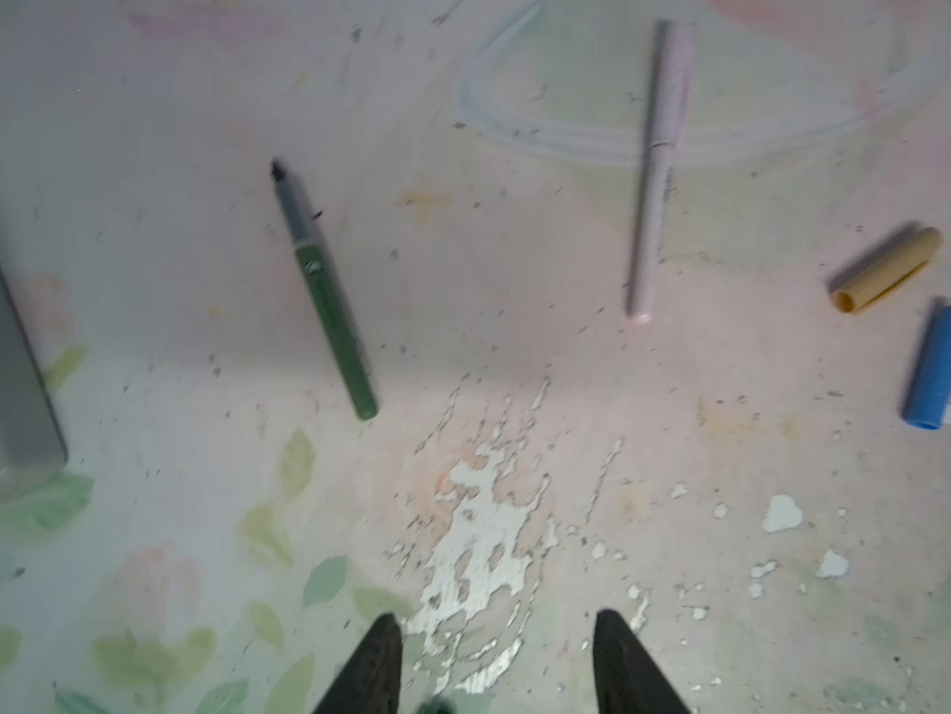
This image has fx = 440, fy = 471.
how far left-right is the green pen at (309,248) relative to the hand
Measure in inches.
left: 3.3
From the hand camera, give the green pen at (309,248)'s vertical offset from the gripper centerline. Measure in inches.
up: 1.8
How far forward of the tool tip is the green pen at (309,248), along the tool axis (inches)? Number only.
5.9
I need the offset from my fingertips to the blue cap at (947,335) along my own left/right, up/down and forward/back axes. Measure in inches.
right: 9.0; up: 0.3; forward: 5.5
